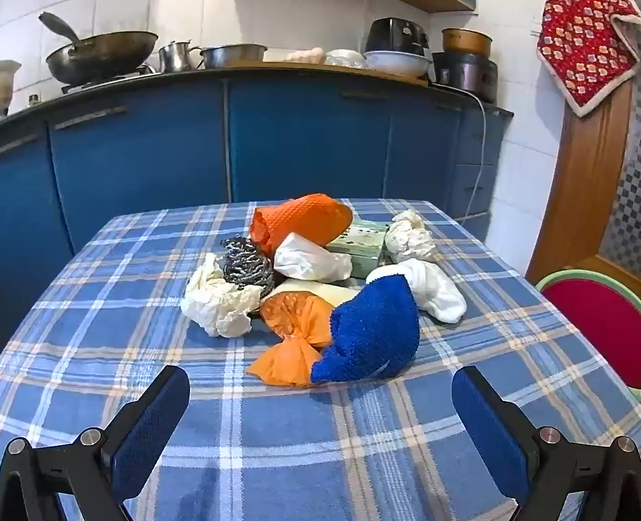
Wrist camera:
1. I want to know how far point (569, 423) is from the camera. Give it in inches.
It's about 6 inches away.
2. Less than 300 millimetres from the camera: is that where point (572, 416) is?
yep
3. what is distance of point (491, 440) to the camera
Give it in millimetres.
Maybe 70 millimetres.
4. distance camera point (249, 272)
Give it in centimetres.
Point (249, 272) sits about 23 centimetres away.
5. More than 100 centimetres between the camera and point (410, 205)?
nope
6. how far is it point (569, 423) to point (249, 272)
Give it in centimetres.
That's roughly 26 centimetres.
